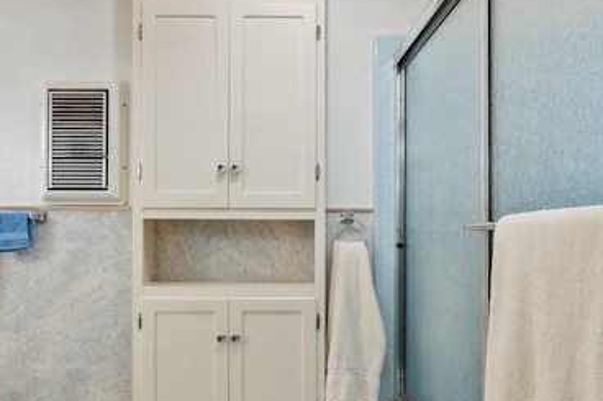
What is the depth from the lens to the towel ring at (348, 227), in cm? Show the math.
Edge pixels: (332, 234), (367, 234)
Actual size across the view ≈ 14.3 cm
Apparent size = 367 − 332 = 35 px
Focal length ≈ 490 px
Depth = focal length × actual size / apparent size = 490 × 14.3 / 35 = 200.2 cm
